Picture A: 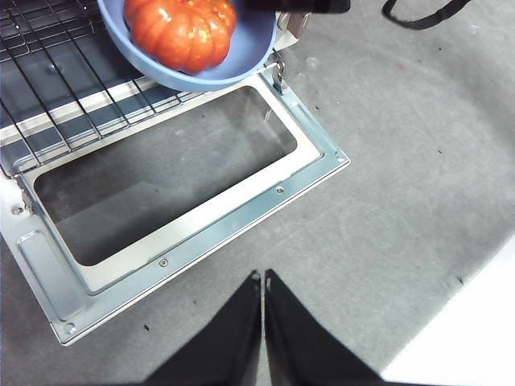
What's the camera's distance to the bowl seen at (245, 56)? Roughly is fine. Approximately 0.31 meters.
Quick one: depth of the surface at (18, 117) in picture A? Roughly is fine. I'd estimate 0.33 meters.
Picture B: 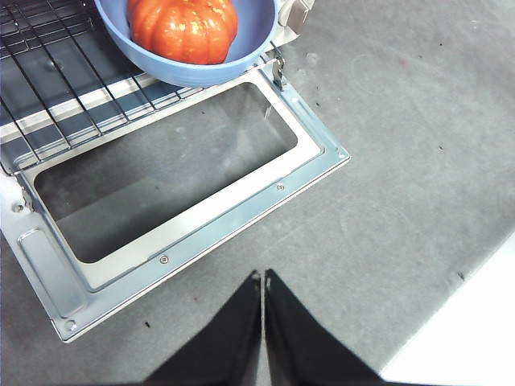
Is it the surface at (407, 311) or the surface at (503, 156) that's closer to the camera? The nearer one is the surface at (407, 311).
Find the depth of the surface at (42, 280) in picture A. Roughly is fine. The surface at (42, 280) in picture A sits about 0.26 meters away.
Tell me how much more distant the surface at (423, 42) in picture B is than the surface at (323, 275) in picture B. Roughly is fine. The surface at (423, 42) in picture B is 0.18 meters farther back.
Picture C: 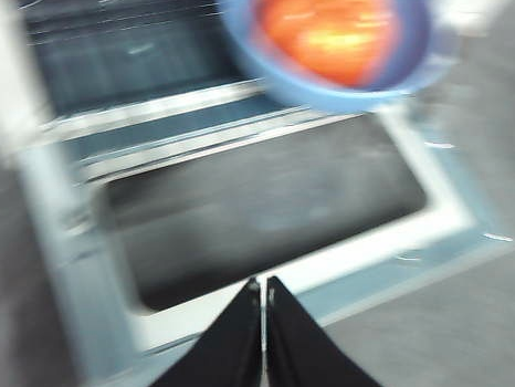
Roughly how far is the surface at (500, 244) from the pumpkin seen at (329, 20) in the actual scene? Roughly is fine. approx 0.23 meters
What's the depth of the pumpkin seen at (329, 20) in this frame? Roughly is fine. Roughly 0.30 meters from the viewpoint.
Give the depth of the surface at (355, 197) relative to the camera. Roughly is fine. 0.40 meters or so.
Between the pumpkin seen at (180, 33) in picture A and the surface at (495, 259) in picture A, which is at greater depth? Looks like the surface at (495, 259) in picture A.
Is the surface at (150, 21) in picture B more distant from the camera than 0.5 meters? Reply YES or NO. NO
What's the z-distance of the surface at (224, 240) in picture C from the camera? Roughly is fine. The depth is 0.36 meters.
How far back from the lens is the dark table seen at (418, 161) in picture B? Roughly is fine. 0.44 meters or so.
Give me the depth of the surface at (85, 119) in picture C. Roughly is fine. 0.32 meters from the camera.
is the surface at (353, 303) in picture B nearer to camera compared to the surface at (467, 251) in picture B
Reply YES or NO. YES
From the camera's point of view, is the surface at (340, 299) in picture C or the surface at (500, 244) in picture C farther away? My answer is the surface at (500, 244) in picture C.
